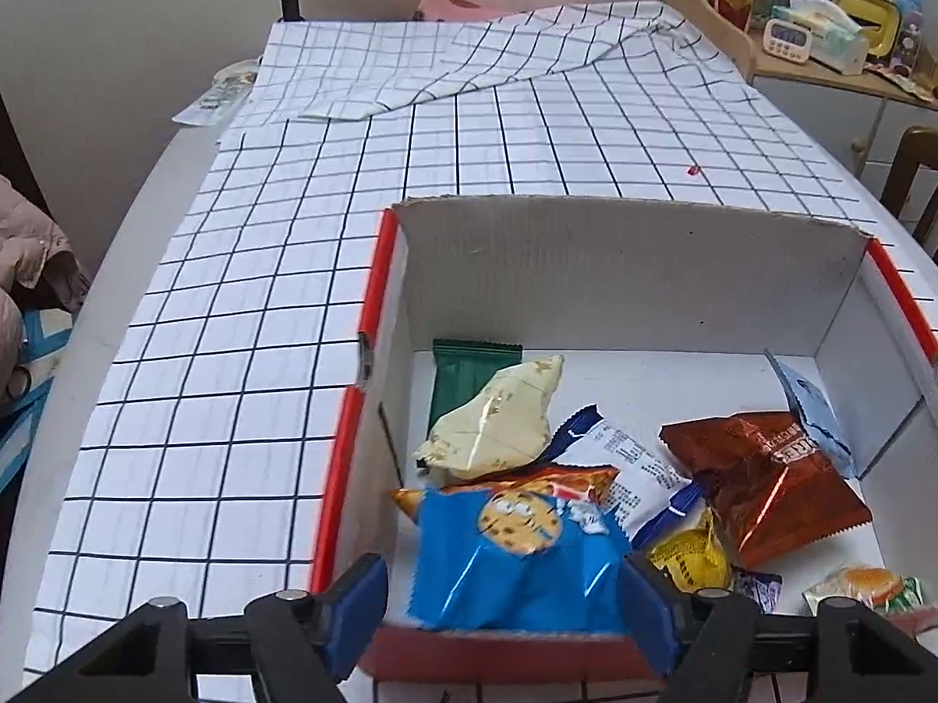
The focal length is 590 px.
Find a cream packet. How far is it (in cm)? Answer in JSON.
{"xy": [493, 424], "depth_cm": 25.6}
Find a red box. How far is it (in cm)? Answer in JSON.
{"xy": [344, 467], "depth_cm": 19.6}
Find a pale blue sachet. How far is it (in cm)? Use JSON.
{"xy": [814, 418], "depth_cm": 27.4}
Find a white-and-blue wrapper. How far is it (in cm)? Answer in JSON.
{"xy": [633, 467], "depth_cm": 29.6}
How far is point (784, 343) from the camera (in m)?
0.358
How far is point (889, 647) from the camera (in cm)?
7.3
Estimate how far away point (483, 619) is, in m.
0.164
